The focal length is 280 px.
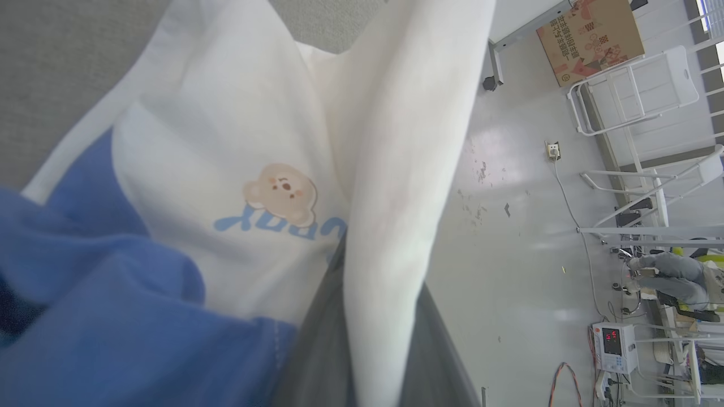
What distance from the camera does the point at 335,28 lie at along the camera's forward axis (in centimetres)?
23.2

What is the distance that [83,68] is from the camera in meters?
0.11

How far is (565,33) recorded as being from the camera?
1980 mm

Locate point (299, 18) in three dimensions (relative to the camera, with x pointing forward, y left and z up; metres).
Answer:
(0.206, 0.047, 0.138)

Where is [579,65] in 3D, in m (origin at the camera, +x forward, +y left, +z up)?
(2.009, -1.598, 1.015)

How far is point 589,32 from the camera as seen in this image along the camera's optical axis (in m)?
1.89

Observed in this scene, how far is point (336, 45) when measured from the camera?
0.742ft

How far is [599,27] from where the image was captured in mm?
1840

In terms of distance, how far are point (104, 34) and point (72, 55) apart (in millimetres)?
18

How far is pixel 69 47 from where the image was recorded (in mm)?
112

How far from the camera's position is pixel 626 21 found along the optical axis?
173.4 cm

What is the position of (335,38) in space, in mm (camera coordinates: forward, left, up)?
(229, 22, 136)

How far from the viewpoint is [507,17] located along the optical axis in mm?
1007
